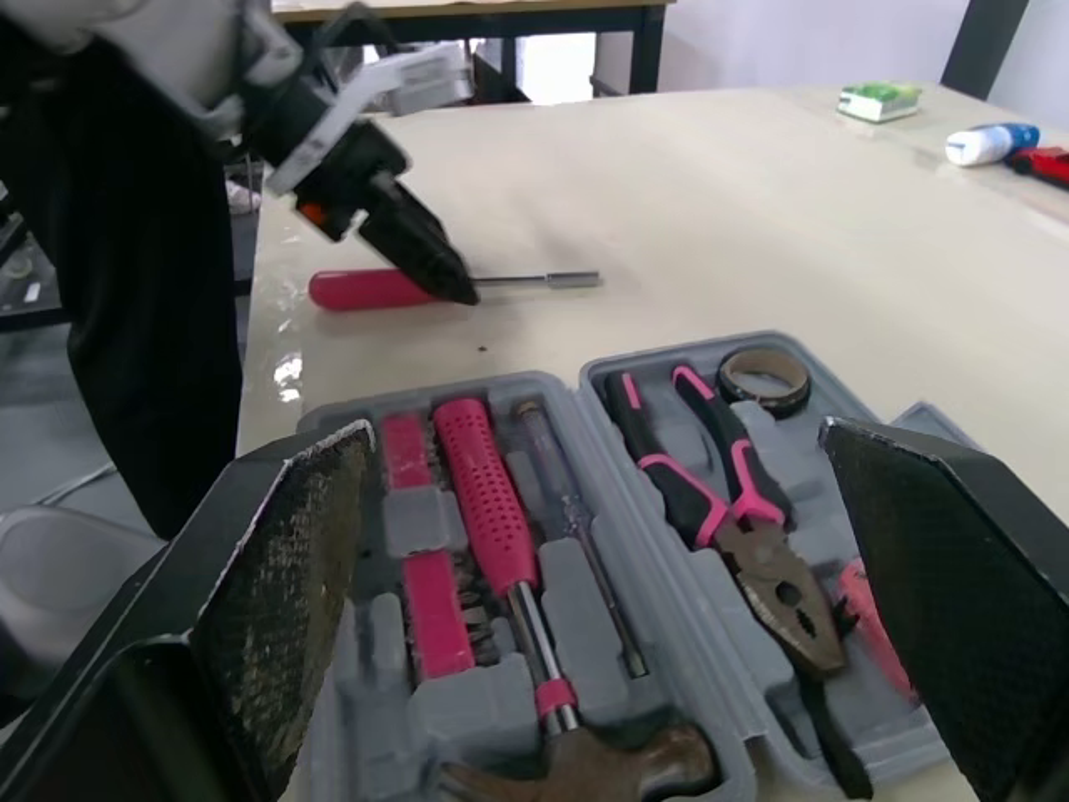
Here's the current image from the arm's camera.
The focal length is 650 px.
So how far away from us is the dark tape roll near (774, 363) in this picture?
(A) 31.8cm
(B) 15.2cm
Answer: (A)
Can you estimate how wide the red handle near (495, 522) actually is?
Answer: 2.1cm.
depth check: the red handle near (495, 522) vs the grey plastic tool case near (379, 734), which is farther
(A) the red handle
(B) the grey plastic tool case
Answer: (A)
